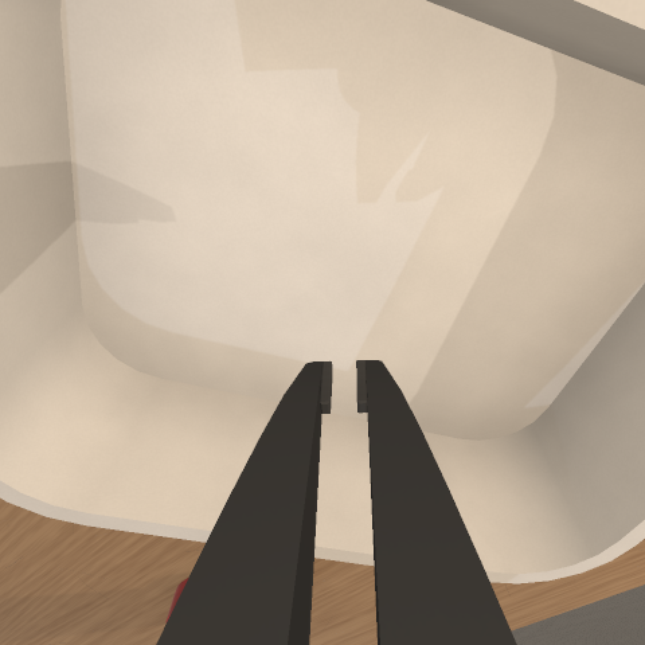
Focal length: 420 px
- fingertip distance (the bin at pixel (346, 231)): 2.3 inches
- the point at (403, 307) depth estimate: 6.6 inches
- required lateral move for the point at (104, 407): Left
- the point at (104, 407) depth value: 6.4 inches
